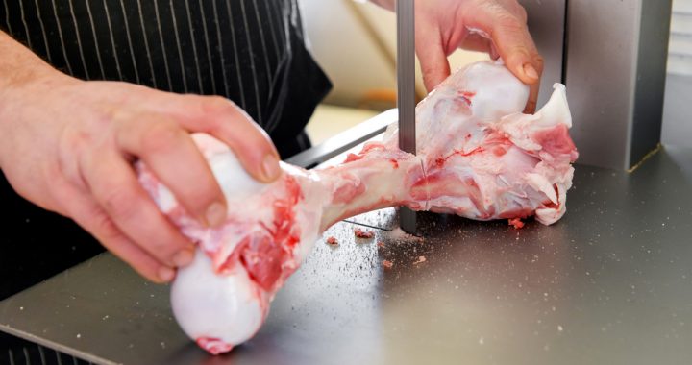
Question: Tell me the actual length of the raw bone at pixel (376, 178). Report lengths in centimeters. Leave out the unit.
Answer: 36.0

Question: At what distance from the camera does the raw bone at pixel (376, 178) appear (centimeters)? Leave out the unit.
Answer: 104.4

